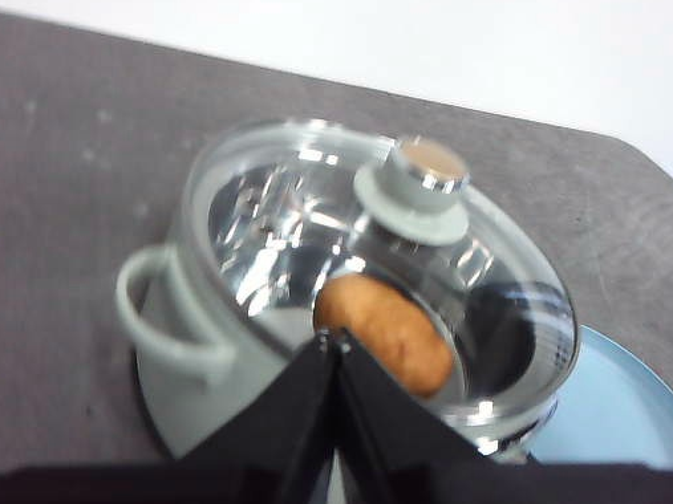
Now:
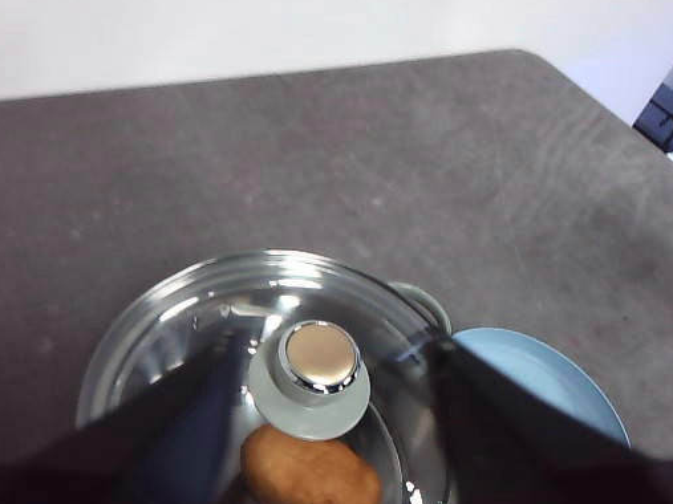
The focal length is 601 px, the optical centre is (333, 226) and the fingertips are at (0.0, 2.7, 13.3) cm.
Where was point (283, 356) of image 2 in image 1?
[400, 155]
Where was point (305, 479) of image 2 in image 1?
[381, 318]
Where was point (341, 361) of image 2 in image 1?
[448, 170]
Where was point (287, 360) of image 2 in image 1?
[404, 157]
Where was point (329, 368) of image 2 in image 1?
[441, 173]
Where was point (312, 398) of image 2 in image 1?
[418, 196]
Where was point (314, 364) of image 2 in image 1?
[425, 164]
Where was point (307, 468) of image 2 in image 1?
[383, 311]
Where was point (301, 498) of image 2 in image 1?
[374, 332]
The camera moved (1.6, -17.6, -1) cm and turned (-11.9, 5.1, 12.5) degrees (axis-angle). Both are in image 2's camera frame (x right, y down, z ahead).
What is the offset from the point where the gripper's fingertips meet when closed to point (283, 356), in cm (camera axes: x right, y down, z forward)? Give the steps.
Same point in image 1: (400, 155)
Lens distortion: small
Without the rotation = (400, 155) rotated by (11.9, -5.1, -12.5) degrees = (317, 17)
Disparity in y = 17 - 356 = -339 px
Pixels from centre = 17 - 226 = -209 px
Depth = (focal length × move down - pixels from centre × move ahead) / disparity = (601 × (-17.6) - (-209) × (-1)) / (-339) = (-10577.6 - 209) / (-339) = -10786.6 / (-339) = 31.8 cm
Right of the camera = (x - centre x) × depth / focal length = (283 - 333) × 31.8 / 601 = -2.6 cm
Down from the camera = (y - centre y) × depth / focal length = (356 - 226) × 31.8 / 601 = 6.9 cm
From the fingertips = (right, down, depth) - fingertips = (-2.6, 6.9, 31.8) - (0.0, 2.7, 13.3) = (-2.6, 4.2, 18.5) cm
If I closed now, would that point be between the fingertips? no
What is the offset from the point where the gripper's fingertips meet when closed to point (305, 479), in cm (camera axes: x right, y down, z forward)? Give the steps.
Same point in image 1: (381, 318)
Lens distortion: small
Without the rotation = (381, 318) rotated by (11.9, -5.1, -12.5) degrees = (332, 187)
Disparity in y = 187 - 479 = -292 px
Pixels from centre = 187 - 226 = -39 px
Depth = (focal length × move down - pixels from centre × move ahead) / disparity = (601 × (-17.6) - (-39) × (-1)) / (-292) = (-10577.6 - 39) / (-292) = -10616.6 / (-292) = 36.4 cm
Right of the camera = (x - centre x) × depth / focal length = (305 - 333) × 36.4 / 601 = -1.7 cm
Down from the camera = (y - centre y) × depth / focal length = (479 - 226) × 36.4 / 601 = 15.3 cm
From the fingertips = (right, down, depth) - fingertips = (-1.7, 15.3, 36.4) - (0.0, 2.7, 13.3) = (-1.7, 12.6, 23.1) cm
If I closed now, would that point be between the fingertips? no
